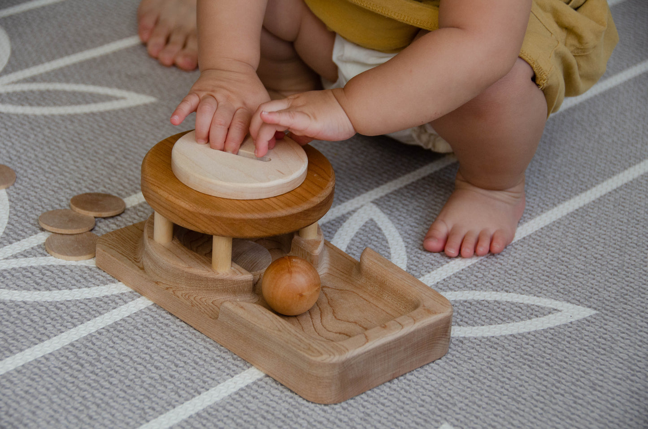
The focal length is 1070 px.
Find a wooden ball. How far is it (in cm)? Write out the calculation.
Position in the image: (290, 285)
Endpoints: (280, 258), (301, 314)
Size in pixels = √((301 - 280)² + (314 - 258)²) = 60 px
True size ≈ 4.4 cm
Depth = focal length × true size / size in pixels = 1070 × 4.4 / 60 = 78.5 cm
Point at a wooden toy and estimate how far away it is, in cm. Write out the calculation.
Position in the image: (234, 264)
Endpoints: (109, 232), (438, 357)
Size in pixels = √((438 - 109)² + (357 - 232)²) = 352 px
True size ≈ 26.6 cm
Depth = focal length × true size / size in pixels = 1070 × 26.6 / 352 = 80.9 cm
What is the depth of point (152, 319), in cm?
82.0
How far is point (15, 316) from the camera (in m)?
0.808
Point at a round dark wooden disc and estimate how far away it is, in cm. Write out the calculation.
Position in the image: (66, 222)
Endpoints: (38, 219), (94, 223)
Size in pixels = √((94 - 38)² + (223 - 219)²) = 56 px
True size ≈ 4.7 cm
Depth = focal length × true size / size in pixels = 1070 × 4.7 / 56 = 89.8 cm
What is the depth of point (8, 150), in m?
0.989
